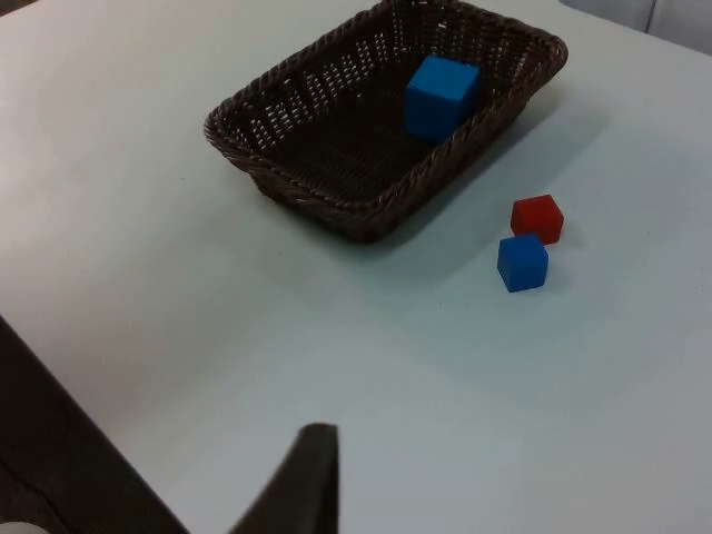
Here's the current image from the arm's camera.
Planning a pinch grasp on the small blue block located at x=523, y=261: how wide is it?
It's about 3.9 cm across.

How far from the small blue block located at x=523, y=261 is the big blue block located at x=441, y=97?
I get 17.4 cm.

